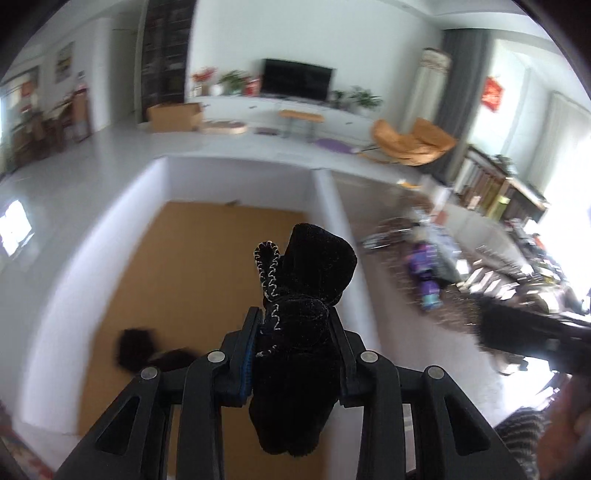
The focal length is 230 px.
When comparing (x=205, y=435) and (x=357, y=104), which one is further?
(x=357, y=104)

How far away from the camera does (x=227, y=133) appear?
2551 millimetres

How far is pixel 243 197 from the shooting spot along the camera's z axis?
1.441ft

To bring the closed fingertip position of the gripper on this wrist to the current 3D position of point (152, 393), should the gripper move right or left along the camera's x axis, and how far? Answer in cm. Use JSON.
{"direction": "left", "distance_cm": 4.4}

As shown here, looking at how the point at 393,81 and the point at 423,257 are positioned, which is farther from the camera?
the point at 393,81

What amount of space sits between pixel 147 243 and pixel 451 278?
1.795 feet

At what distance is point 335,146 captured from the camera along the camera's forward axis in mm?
2740

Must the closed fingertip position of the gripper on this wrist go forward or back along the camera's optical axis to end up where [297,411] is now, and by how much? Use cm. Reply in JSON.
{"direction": "back", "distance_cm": 5.2}

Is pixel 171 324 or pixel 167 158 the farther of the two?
pixel 167 158

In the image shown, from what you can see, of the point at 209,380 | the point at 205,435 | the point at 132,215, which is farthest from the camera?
the point at 132,215

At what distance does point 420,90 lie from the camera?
227.4 cm

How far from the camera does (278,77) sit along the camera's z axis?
2467 millimetres

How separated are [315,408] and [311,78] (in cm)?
349.3

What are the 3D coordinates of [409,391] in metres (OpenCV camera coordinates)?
(0.041, 0.047, 0.062)

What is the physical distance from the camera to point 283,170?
0.402 m

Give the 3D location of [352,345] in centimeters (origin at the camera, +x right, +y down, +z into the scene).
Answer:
(2.5, 3.6, 8.6)

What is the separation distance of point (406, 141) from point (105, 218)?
9.075 ft

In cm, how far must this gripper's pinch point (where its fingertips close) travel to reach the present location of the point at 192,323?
18.6

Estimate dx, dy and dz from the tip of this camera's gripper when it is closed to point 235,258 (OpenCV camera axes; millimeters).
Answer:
(-84, -32, 219)

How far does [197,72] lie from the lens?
92.77 inches

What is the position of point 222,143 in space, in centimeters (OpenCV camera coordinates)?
(-77.3, -130.0, 232.0)

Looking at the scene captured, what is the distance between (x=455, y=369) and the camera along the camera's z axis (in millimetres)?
257

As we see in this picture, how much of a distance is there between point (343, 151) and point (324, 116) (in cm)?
63.8

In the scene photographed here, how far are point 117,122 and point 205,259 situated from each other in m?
4.444

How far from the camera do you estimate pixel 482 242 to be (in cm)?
56.2

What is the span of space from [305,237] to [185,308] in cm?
22.4

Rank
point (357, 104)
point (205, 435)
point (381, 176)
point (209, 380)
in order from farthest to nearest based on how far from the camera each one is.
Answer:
point (357, 104), point (381, 176), point (209, 380), point (205, 435)
